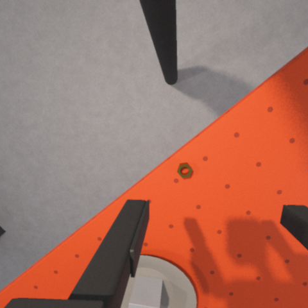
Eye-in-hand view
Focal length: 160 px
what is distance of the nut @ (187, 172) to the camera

The camera is 23.1 cm from the nut @ (187, 172).

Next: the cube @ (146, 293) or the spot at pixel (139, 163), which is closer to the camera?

Should be the cube @ (146, 293).

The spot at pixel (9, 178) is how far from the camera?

The camera is 143.2 cm from the spot at pixel (9, 178).

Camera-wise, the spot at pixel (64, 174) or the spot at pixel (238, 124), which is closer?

The spot at pixel (238, 124), I think.

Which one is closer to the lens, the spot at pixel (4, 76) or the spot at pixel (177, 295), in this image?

It's the spot at pixel (177, 295).

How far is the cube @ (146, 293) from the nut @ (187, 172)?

Estimated: 19.7 cm.

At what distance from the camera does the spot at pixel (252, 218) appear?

The depth is 23.4 cm.

